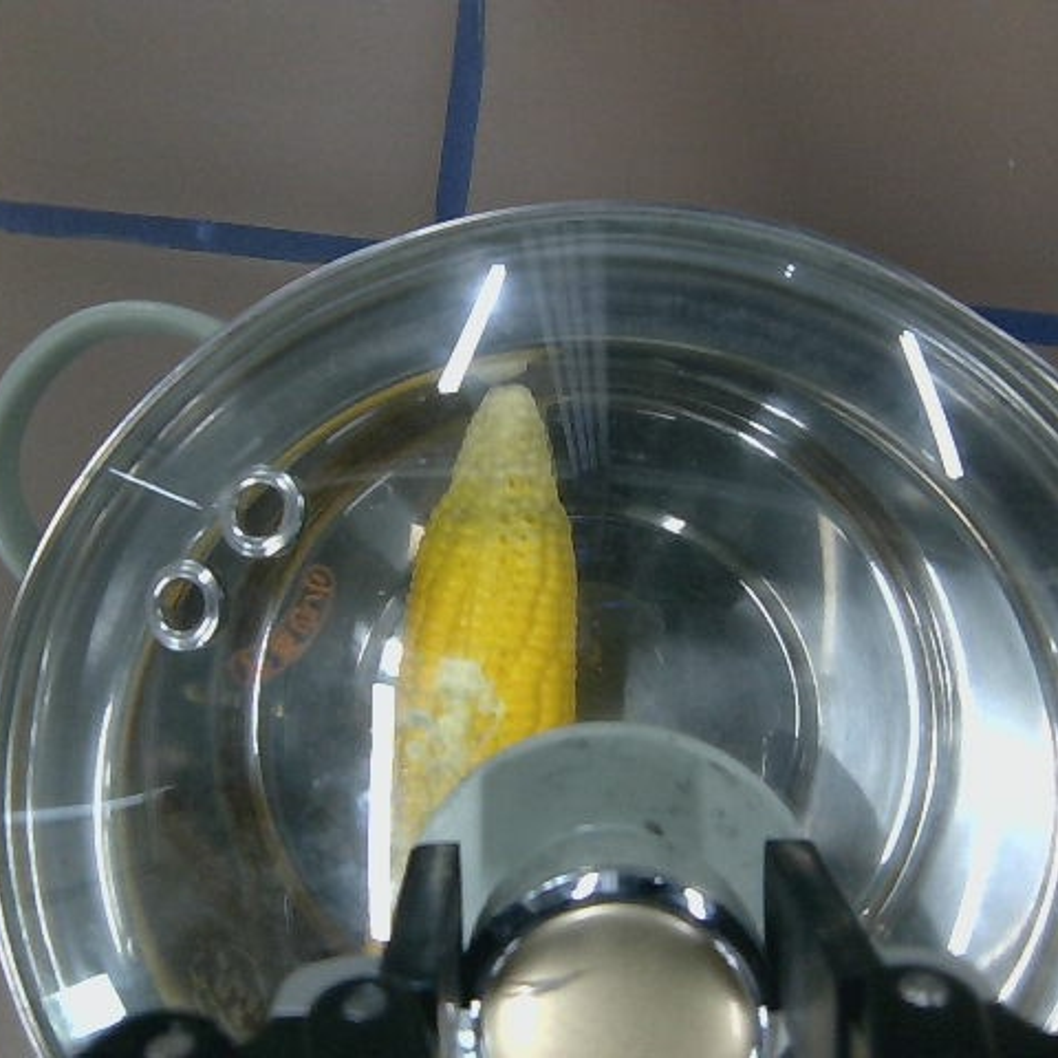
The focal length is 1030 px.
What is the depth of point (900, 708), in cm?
27.4
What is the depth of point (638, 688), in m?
0.30
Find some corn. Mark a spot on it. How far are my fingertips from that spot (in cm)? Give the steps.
Where the fingertips would meet: pixel (611, 898), depth: about 16.0 cm
Corn: pixel (490, 629), depth: about 24.2 cm
Forward = object depth - fingertip depth = 24.2 - 16.0 = 8.2 cm
Right of the fingertips: about -2.2 cm
Down from the fingertips: about -3.4 cm
Distance = sqrt(forward^2 + right^2 + down^2) = sqrt(8.2^2 + (-2.2)^2 + (-3.4)^2) = 9.1 cm
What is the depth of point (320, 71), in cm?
32.8
